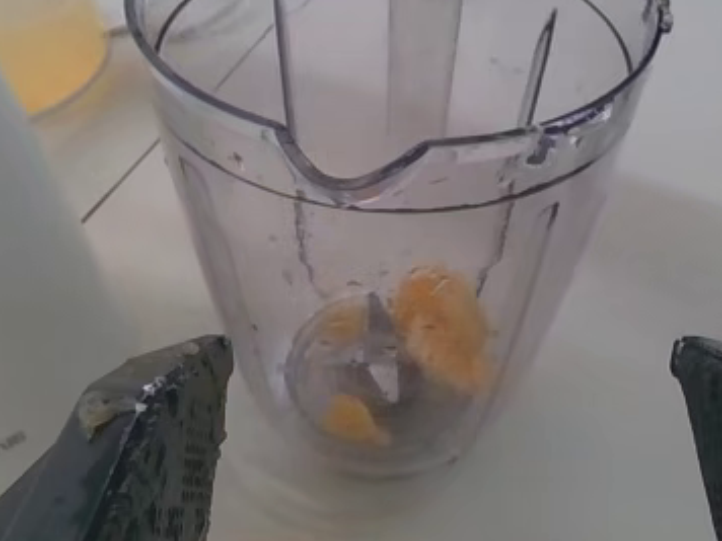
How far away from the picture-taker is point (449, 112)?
274 millimetres

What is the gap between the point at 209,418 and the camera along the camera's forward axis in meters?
0.09

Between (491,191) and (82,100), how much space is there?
0.35 m

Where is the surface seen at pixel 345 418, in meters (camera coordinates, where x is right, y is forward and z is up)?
(-0.005, 0.254, -0.047)

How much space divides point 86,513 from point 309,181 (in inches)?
4.02

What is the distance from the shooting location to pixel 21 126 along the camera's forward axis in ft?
0.82

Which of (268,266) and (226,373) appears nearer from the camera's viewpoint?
(226,373)

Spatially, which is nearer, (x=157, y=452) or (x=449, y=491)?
(x=157, y=452)

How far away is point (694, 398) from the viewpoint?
0.10 m

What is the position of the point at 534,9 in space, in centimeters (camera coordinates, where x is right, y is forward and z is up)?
(5.0, 23.1, 7.5)

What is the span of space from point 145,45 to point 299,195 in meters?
0.05

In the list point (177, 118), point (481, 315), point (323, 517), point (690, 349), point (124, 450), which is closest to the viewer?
point (124, 450)

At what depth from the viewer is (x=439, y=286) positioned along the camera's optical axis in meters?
0.19

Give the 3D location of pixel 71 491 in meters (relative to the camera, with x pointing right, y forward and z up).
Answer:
(-0.023, 0.064, -0.018)

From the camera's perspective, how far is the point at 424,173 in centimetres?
15.3

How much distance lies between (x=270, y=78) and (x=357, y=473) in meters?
0.14

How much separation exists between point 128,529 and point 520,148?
0.363ft

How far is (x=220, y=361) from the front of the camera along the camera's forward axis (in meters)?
0.10

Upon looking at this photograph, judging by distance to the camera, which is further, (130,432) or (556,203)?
(556,203)

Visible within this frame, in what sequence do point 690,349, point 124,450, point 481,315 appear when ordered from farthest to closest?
point 481,315
point 690,349
point 124,450

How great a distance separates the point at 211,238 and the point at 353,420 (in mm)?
86

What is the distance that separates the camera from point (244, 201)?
17.4cm

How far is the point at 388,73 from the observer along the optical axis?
10.62 inches
